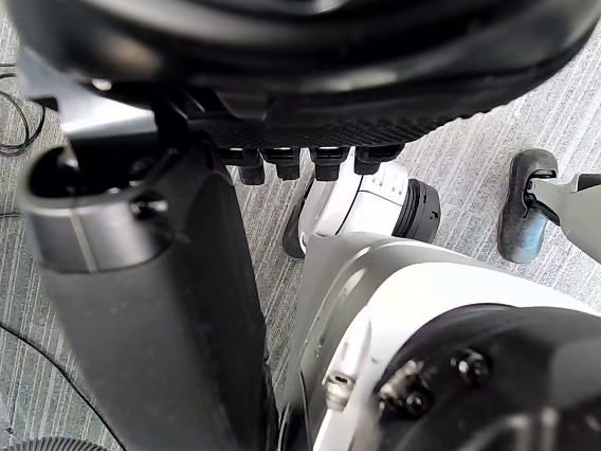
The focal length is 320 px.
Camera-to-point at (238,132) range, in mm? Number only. 76
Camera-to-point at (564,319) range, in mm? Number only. 77
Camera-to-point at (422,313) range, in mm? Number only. 96
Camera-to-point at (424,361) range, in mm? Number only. 81
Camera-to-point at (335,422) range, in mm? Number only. 85
